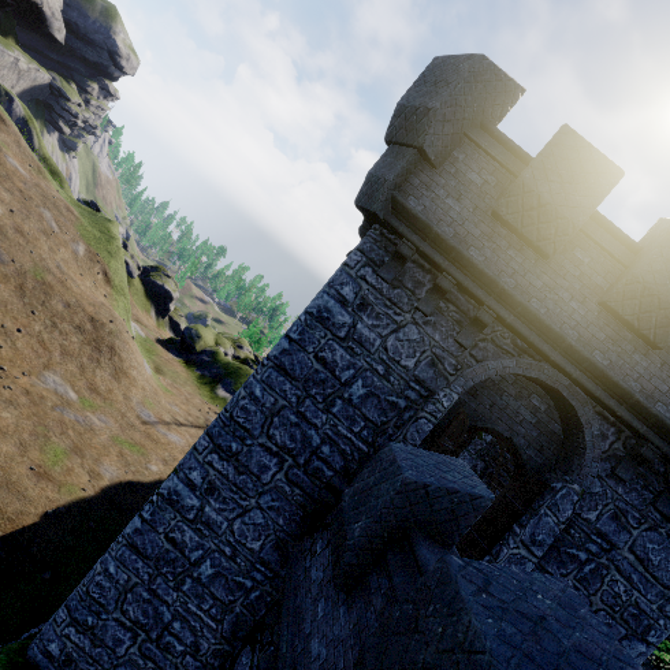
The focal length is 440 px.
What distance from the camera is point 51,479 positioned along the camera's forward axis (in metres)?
17.5

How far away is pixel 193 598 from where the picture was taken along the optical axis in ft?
29.7

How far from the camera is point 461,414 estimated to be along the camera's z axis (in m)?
8.96

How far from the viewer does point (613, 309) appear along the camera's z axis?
7440mm

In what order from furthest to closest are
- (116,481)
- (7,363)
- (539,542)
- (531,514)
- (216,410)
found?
(216,410), (7,363), (116,481), (531,514), (539,542)

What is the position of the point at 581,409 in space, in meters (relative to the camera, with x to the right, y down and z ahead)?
(4.81, 1.45, 8.01)

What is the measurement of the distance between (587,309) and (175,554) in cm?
958

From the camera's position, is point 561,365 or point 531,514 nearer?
point 561,365

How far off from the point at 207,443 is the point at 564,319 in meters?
7.49

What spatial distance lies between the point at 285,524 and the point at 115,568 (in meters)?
3.80

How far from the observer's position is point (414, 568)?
499 centimetres

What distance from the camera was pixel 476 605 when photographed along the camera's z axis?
319 centimetres

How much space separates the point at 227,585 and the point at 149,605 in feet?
5.77

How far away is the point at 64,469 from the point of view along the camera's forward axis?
60.3 ft

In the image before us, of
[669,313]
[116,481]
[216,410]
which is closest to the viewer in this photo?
[669,313]

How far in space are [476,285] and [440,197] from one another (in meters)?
1.75

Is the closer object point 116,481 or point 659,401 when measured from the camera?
point 659,401

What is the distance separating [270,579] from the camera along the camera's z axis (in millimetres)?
8839

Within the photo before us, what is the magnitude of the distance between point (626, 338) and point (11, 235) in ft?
108

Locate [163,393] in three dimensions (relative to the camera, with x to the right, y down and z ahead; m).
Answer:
(-12.15, 4.27, 32.37)

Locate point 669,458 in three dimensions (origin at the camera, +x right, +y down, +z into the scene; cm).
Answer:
(624, 230, 745)

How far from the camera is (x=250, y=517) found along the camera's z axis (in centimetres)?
897

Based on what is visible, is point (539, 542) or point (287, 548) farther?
point (287, 548)
